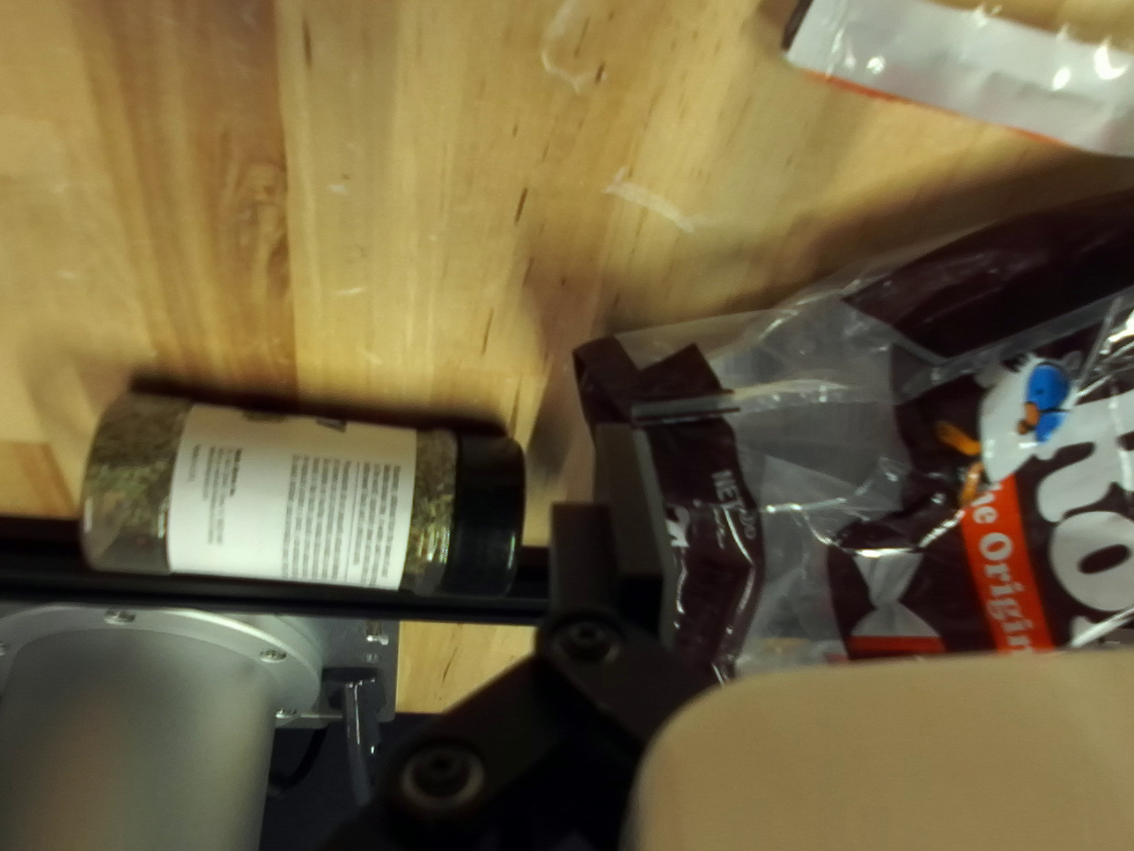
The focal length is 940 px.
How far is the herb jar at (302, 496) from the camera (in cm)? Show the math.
Physical span ≈ 10.7 cm
Endpoints: (85, 478), (522, 515)
Span in pixels = sqrt((522 - 85)^2 + (515 - 478)^2) = 439 px
Distance from the camera = focal length * physical span / span in pixels = 940 * 10.7 / 439 = 22.9 cm
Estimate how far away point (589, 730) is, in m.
0.10
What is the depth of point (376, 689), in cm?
38.2
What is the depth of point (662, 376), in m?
0.19
